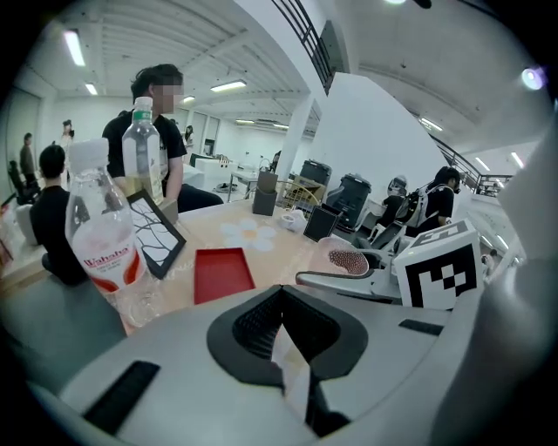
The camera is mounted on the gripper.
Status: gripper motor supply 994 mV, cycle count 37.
Q: Looking at this photo, is the spot at pixel column 255, row 247 farther from the camera than the spot at pixel column 184, row 283? Answer yes or no.
A: Yes
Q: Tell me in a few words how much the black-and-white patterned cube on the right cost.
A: Can't tell from the photo.
Q: Does the tray at column 222, row 273 fall at a range of less than 160 mm from the camera? Answer yes or no.
A: No
Q: Are the camera and the spot at pixel column 375, row 113 separated by more than 1000 mm? Answer yes or no.
A: Yes
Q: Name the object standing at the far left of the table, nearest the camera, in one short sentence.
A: It is a clear bottle with a red and white label.
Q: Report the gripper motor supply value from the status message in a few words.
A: 994 mV
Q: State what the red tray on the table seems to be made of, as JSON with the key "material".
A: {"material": "plastic"}
